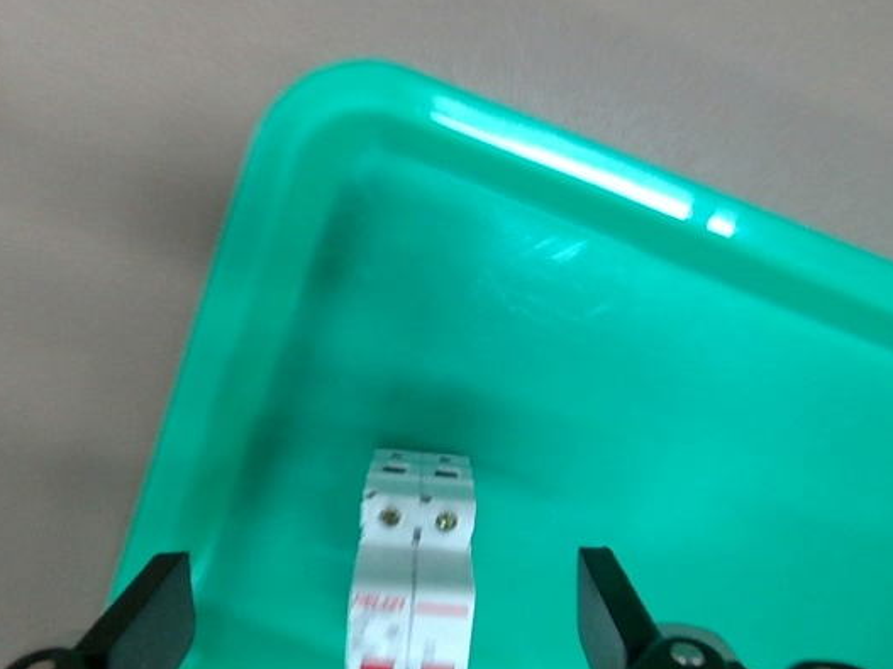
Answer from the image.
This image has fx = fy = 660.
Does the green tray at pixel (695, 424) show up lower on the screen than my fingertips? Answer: No
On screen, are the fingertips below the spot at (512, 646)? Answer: No
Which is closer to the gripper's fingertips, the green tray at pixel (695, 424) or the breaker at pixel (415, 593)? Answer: The breaker
